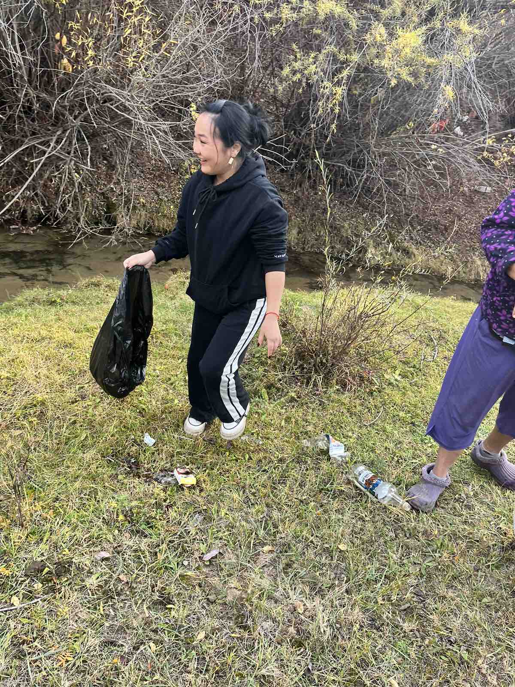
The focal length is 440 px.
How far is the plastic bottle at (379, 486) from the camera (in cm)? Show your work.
Opposite edges: (350, 469), (409, 510)
Physical span ≈ 40.3 cm
Apparent span = √((409 − 350)² + (510 − 469)²) = 72 px
Distance from the camera = focal length × physical span ÷ apparent span = 440 × 40.3 ÷ 72 = 246.3 cm
